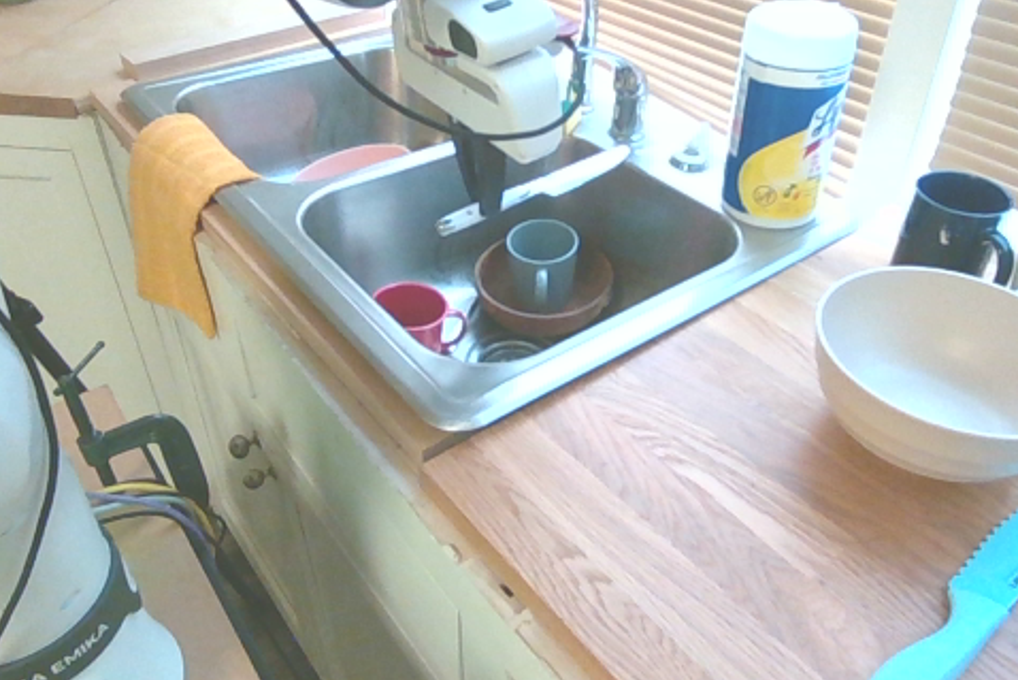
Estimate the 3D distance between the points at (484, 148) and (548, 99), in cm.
10.2
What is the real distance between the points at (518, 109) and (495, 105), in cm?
3.5
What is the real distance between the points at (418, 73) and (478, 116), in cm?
9.7
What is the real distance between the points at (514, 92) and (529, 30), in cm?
4.3
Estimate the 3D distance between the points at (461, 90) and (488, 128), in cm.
4.1
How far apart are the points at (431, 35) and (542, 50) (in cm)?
8.3
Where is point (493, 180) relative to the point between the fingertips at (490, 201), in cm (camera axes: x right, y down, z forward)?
0.2, -1.5, -3.2
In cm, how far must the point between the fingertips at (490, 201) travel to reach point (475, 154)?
5.9
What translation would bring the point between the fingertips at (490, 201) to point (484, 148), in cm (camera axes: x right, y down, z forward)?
-0.4, -3.7, -6.4
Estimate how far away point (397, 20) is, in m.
0.709
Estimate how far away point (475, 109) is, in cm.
65.6
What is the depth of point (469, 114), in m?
0.669
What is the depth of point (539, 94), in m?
0.601
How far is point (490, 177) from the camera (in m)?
0.723
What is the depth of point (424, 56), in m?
0.695
